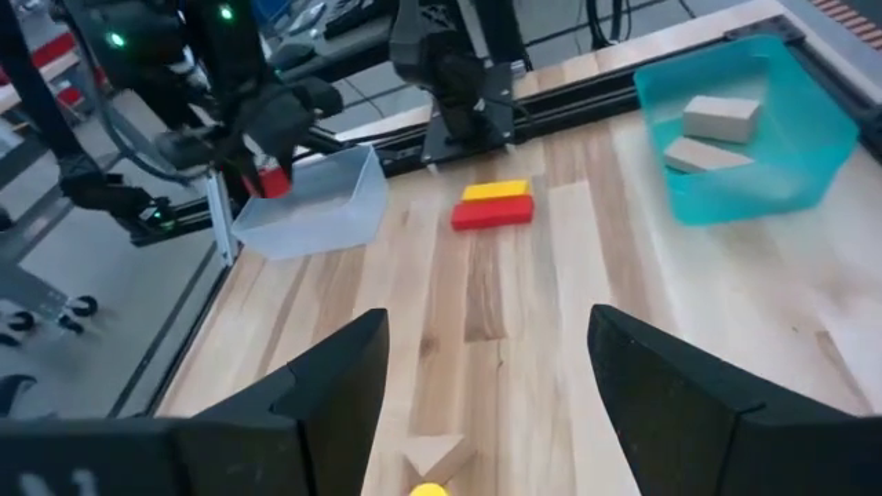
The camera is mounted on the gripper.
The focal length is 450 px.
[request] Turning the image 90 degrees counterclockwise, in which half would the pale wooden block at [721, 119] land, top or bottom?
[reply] top
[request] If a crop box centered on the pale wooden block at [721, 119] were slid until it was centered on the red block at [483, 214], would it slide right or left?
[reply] left
